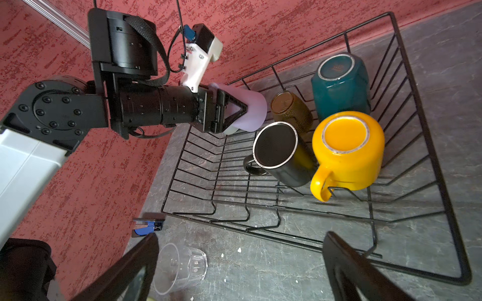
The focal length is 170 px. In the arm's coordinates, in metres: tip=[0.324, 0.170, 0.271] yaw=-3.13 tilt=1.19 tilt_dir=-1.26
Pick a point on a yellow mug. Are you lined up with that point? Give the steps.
Yellow mug: at (349, 138)
Spot straight below the gripper: (335, 261)
Gap right in the picture ~ 0.077 m
Gap up in the picture ~ 0.113 m
Picture right, in the arm's axes = (cos(yaw), sin(yaw)) = (cos(-3.13), sin(-3.13)) = (-1.000, -0.012)
Picture up, in the arm's axes = (-sin(yaw), cos(yaw)) = (0.012, -1.000)
Move = gap right * picture right + gap up * picture up = 0.077 * (-1.000, -0.012) + 0.113 * (0.012, -1.000) = (-0.076, -0.114) m
New position = tip + move = (0.324, 0.170) + (-0.076, -0.114) = (0.248, 0.056) m
Length of the move = sqrt((-0.076)**2 + (-0.114)**2) = 0.137 m
Lined up (within 0.02 m)? 0.137 >= 0.02, so no
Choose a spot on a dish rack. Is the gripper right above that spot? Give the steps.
Dish rack: at (385, 217)
Spot straight below the gripper: (335, 261)
Gap right in the picture ~ 0.086 m
Gap up in the picture ~ 0.048 m
Picture right, in the arm's axes = (cos(yaw), sin(yaw)) = (cos(-3.13), sin(-3.13)) = (-1.000, -0.012)
Picture up, in the arm's axes = (-sin(yaw), cos(yaw)) = (0.012, -1.000)
Move = gap right * picture right + gap up * picture up = 0.086 * (-1.000, -0.012) + 0.048 * (0.012, -1.000) = (-0.085, -0.049) m
New position = tip + move = (0.324, 0.170) + (-0.085, -0.049) = (0.239, 0.121) m
Length of the move = sqrt((-0.085)**2 + (-0.049)**2) = 0.098 m
Lined up (within 0.02 m)? 0.098 >= 0.02, so no
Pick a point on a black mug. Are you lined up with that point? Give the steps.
Black mug: at (283, 157)
Spot straight below the gripper: (335, 261)
Gap right in the picture ~ -0.008 m
Gap up in the picture ~ 0.119 m
Picture right, in the arm's axes = (cos(yaw), sin(yaw)) = (cos(-3.13), sin(-3.13)) = (-1.000, -0.012)
Picture up, in the arm's axes = (-sin(yaw), cos(yaw)) = (0.012, -1.000)
Move = gap right * picture right + gap up * picture up = -0.008 * (-1.000, -0.012) + 0.119 * (0.012, -1.000) = (0.009, -0.119) m
New position = tip + move = (0.324, 0.170) + (0.009, -0.119) = (0.333, 0.051) m
Length of the move = sqrt(0.009**2 + (-0.119)**2) = 0.119 m
Lined up (within 0.02 m)? 0.119 >= 0.02, so no
